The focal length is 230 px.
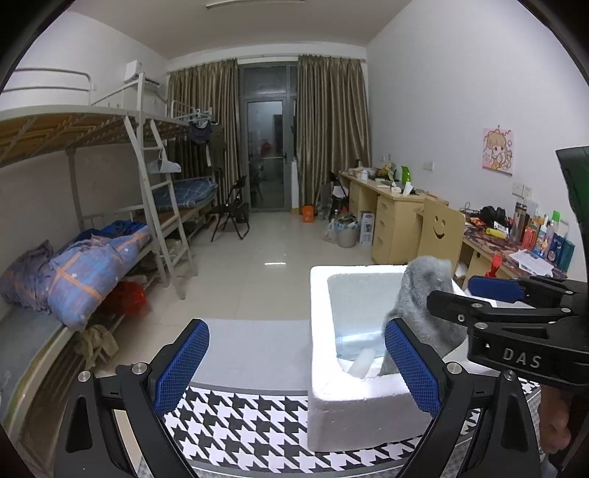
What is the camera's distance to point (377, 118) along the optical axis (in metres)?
2.811

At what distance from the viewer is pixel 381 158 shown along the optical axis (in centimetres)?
290.8

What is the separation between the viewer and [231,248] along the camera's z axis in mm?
2528

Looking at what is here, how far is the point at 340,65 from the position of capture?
8.687 ft

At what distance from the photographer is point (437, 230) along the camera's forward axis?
1039mm

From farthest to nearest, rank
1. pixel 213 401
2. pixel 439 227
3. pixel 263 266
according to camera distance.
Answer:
1. pixel 263 266
2. pixel 439 227
3. pixel 213 401

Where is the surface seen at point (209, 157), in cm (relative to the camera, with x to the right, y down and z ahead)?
(-121.3, -138.9, 280.1)

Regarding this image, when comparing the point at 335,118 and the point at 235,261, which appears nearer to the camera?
the point at 235,261

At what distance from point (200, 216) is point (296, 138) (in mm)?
1922

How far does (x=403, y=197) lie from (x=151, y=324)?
2.125m

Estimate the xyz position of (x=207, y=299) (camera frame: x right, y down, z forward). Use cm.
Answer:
(-69.3, 34.2, 165.7)

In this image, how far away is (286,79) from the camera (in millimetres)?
2877

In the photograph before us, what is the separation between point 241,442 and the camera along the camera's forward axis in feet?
0.657

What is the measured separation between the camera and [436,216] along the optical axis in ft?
3.368

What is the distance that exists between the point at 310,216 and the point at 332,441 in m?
3.182

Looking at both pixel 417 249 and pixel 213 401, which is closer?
pixel 213 401

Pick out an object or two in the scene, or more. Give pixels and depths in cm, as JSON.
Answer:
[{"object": "houndstooth cloth", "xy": [235, 418], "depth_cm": 23.2}]

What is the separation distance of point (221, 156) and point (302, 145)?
1.263 metres
